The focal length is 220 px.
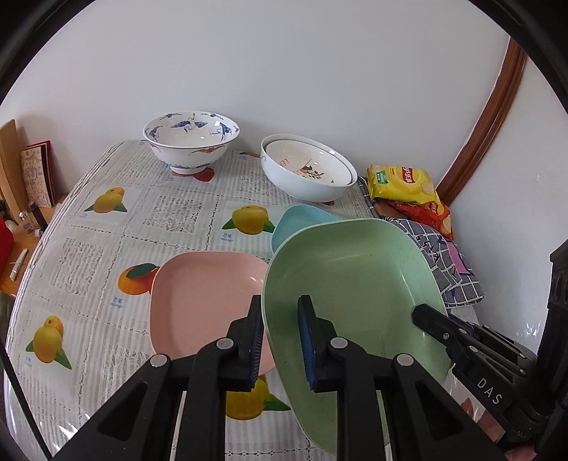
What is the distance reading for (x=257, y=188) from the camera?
392mm

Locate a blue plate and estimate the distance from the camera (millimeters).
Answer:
(294,220), 340 millimeters

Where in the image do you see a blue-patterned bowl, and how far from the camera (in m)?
(189, 136), 0.395 m

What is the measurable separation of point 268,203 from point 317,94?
0.28 m

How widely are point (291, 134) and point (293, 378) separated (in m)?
0.47

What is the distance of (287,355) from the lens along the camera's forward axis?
4.36 inches

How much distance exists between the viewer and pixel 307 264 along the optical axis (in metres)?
0.15

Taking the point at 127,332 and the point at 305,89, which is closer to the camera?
the point at 127,332

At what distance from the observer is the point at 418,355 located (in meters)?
0.13

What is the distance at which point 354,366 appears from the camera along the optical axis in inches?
2.53

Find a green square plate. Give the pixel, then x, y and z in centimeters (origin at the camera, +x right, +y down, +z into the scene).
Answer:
(348, 283), at (5.0, 2.7, 15.3)

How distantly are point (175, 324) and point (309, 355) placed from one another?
180 millimetres

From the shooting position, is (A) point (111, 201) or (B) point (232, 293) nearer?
(B) point (232, 293)

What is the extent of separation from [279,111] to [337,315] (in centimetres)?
44.9

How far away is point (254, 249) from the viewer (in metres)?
0.30

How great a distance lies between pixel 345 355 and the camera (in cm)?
7.0

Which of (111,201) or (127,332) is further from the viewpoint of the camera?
(111,201)

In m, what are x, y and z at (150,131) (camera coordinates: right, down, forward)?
(-0.240, -0.215, 0.310)

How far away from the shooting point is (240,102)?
394 mm

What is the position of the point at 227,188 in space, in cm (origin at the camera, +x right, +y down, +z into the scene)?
(-9.5, -10.4, 37.0)

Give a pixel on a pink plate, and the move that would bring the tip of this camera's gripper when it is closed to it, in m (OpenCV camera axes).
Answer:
(199, 301), offset (-0.090, 0.027, 0.097)
